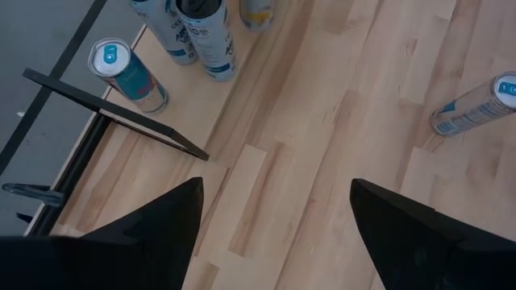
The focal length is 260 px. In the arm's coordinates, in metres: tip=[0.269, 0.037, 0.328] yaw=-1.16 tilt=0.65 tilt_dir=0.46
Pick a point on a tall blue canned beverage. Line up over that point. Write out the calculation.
Tall blue canned beverage: at (203, 13)
Spot straight below the gripper: (273, 220)
Error right in the picture ≈ -0.078 m
Error up in the picture ≈ 0.218 m
Picture right, in the arm's axes = (cos(yaw), sin(yaw)) = (cos(-1.16), sin(-1.16)) = (0.399, -0.917)
Picture up, in the arm's axes = (-sin(yaw), cos(yaw)) = (0.917, 0.399)
Move = error right · picture right + error up · picture up = -0.078 · (0.399, -0.917) + 0.218 · (0.917, 0.399) = (0.169, 0.159) m
Target = tip + move = (0.269, 0.037) + (0.169, 0.159) = (0.438, 0.196) m
Length of the move = √(0.169² + 0.159²) = 0.232 m
Already lined up (within 0.02 m)? 0.232 ≥ 0.02, so no
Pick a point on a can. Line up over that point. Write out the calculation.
Can: at (115, 64)
Spot straight below the gripper: (273, 220)
Error right in the picture ≈ -0.187 m
Error up in the picture ≈ 0.173 m
Picture right, in the arm's axes = (cos(yaw), sin(yaw)) = (cos(-1.16), sin(-1.16)) = (0.399, -0.917)
Picture up, in the arm's axes = (-sin(yaw), cos(yaw)) = (0.917, 0.399)
Move = error right · picture right + error up · picture up = -0.187 · (0.399, -0.917) + 0.173 · (0.917, 0.399) = (0.084, 0.241) m
Target = tip + move = (0.269, 0.037) + (0.084, 0.241) = (0.353, 0.278) m
Length of the move = √(0.084² + 0.241²) = 0.255 m
Already lined up (within 0.02 m)? 0.255 ≥ 0.02, so no
